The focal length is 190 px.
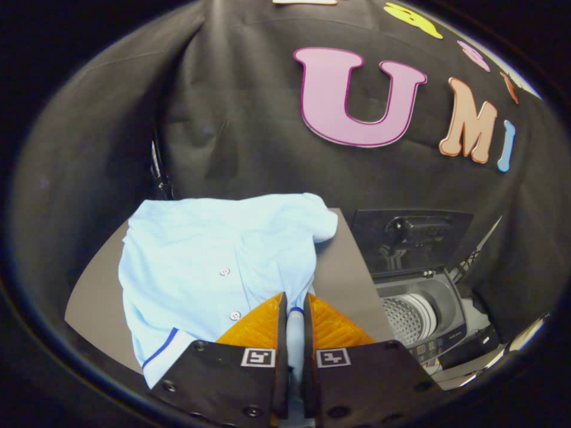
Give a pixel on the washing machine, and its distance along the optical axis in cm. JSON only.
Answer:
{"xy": [422, 309], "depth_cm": 39.8}

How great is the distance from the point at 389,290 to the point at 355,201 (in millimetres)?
309

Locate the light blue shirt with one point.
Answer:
(213, 267)

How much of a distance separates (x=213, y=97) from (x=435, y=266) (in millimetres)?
760

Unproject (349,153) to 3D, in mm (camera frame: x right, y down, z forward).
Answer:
(158, -177, 452)

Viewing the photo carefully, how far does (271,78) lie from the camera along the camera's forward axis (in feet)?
1.100

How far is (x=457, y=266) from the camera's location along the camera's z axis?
0.847 meters

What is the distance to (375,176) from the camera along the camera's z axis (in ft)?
1.601

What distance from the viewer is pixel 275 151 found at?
459 mm

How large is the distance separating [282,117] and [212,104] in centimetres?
17.4

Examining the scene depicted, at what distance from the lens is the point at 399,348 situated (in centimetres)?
5.2

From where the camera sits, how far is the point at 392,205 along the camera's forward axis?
549mm

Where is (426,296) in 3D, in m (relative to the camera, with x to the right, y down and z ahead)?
(0.419, 0.282, 0.420)

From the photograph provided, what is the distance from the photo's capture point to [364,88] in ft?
1.079

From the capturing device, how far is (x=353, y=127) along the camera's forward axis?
0.402 metres

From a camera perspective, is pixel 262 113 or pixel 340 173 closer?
pixel 262 113

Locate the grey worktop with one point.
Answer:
[341, 279]

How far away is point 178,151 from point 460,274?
66.75 inches
